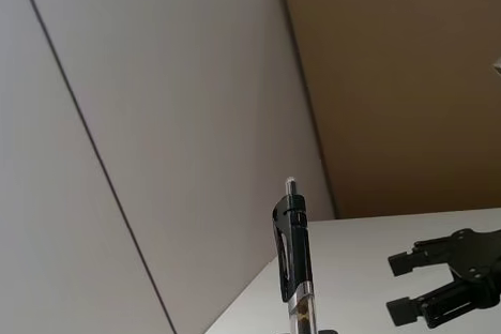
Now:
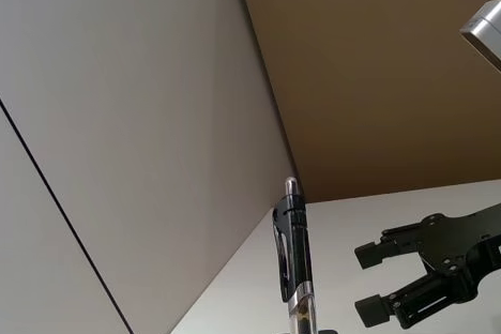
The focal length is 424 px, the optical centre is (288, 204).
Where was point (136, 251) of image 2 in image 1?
[181, 251]
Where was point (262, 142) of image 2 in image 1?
[300, 158]
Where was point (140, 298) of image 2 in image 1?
[183, 295]
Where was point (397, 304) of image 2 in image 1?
[425, 305]
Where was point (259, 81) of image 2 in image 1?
[300, 100]
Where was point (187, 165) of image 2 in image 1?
[231, 175]
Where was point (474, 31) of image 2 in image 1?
out of view
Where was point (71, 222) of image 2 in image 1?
[128, 220]
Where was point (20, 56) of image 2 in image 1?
[97, 71]
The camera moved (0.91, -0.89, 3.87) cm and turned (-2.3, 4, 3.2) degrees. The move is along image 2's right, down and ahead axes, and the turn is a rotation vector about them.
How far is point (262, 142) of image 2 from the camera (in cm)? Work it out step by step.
In image 1: (300, 158)
Lens distortion: small
Without the rotation = (300, 158) rotated by (2.3, -4, -3.2) degrees = (267, 141)
Parallax in x = 267 - 262 = 5 px, too small to triangulate
Depth by eye: about 89.5 cm
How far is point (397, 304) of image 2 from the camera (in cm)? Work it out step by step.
In image 1: (425, 305)
Lens distortion: small
Without the rotation = (425, 305) rotated by (2.3, -4, -3.2) degrees = (397, 279)
Parallax in y = 279 - 304 = -25 px
Pixels from centre = 279 - 204 = 75 px
Depth = (focal length * move down - pixels from centre * move ahead) / parallax = (424 * (-0.89) - 75 * 3.87) / (-25) = (-377.36 - 290.25) / (-25) = -667.61 / (-25) = 26.7 cm
